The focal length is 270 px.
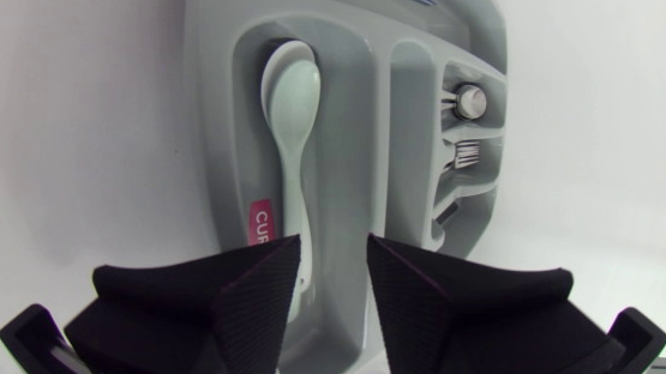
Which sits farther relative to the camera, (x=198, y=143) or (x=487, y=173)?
(x=487, y=173)

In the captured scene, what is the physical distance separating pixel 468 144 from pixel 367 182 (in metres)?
0.250

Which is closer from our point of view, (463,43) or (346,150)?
(346,150)

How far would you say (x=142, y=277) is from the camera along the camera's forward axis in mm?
44

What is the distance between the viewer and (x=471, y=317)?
40 mm

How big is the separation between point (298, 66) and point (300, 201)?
0.198 feet

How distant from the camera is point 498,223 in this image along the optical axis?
2.008ft

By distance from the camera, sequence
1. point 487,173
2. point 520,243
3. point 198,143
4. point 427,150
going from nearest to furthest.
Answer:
point 198,143
point 427,150
point 487,173
point 520,243

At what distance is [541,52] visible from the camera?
0.400 m

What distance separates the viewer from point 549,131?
45.3 cm

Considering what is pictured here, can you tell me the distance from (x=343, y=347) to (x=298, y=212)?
99 mm

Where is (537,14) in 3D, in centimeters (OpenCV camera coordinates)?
(43.7, -35.8, 36.9)

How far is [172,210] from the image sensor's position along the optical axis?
0.092 metres

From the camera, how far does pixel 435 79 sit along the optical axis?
0.420ft

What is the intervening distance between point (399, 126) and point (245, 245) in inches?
4.22

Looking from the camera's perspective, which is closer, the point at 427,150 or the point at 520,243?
the point at 427,150

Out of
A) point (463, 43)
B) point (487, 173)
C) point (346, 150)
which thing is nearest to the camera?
point (346, 150)

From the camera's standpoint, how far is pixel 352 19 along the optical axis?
0.272 ft

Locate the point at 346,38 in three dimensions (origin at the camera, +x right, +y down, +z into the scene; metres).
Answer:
(0.005, -0.054, 0.089)

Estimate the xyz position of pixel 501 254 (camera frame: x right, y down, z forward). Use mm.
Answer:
(457, 193, 630)

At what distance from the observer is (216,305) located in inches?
1.63

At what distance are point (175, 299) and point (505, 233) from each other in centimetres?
74.6

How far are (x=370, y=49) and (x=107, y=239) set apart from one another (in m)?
0.122
